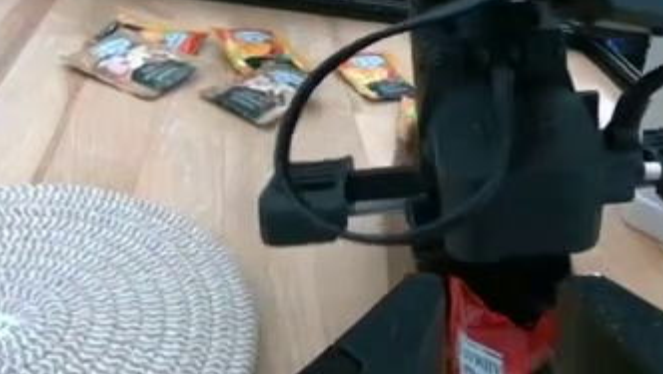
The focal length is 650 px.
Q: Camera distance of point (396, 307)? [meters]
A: 0.087
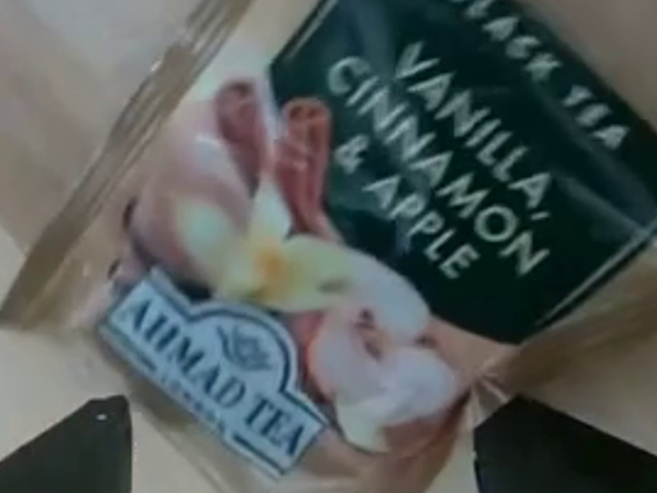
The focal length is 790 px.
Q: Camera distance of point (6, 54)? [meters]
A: 0.089
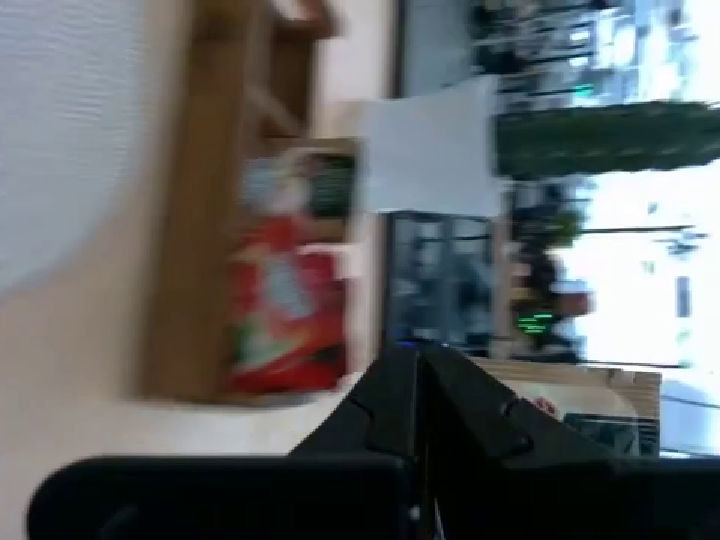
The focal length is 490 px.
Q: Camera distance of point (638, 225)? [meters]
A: 3.278
